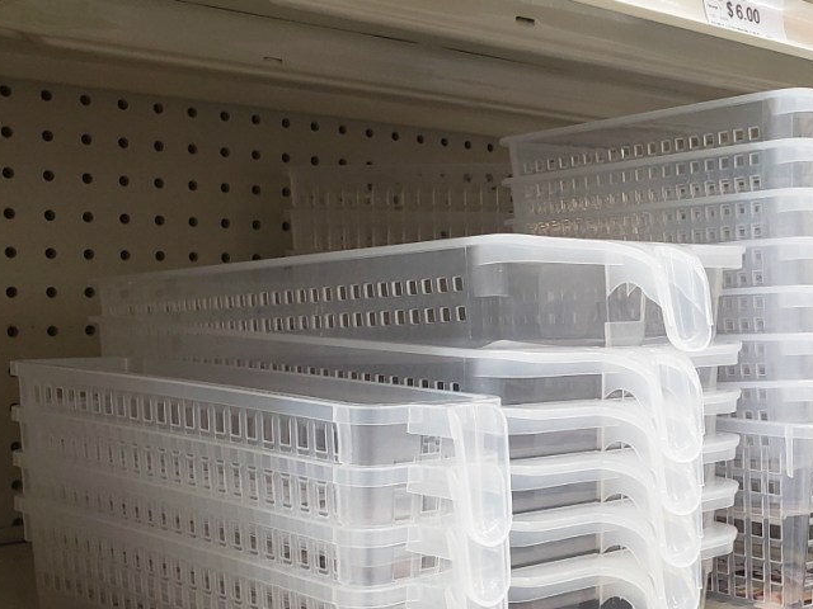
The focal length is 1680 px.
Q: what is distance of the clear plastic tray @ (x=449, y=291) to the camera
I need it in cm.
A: Around 78.6 cm
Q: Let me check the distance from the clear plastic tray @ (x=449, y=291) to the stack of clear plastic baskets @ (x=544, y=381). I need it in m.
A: Around 0.061 m
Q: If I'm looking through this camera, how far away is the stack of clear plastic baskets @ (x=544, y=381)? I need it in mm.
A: Around 785 mm
